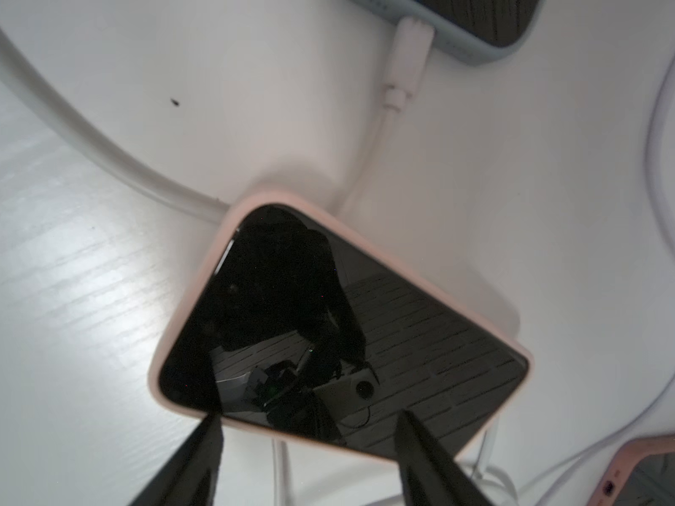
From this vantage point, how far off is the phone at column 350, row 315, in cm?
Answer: around 10.0 centimeters
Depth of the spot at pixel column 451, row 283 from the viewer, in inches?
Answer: around 5.2 inches
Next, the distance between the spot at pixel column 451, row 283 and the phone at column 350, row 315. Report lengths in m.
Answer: around 0.057 meters
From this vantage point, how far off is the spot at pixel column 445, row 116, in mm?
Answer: around 108 millimeters
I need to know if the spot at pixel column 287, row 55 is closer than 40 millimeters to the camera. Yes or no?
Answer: no
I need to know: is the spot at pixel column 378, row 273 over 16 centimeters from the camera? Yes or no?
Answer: no
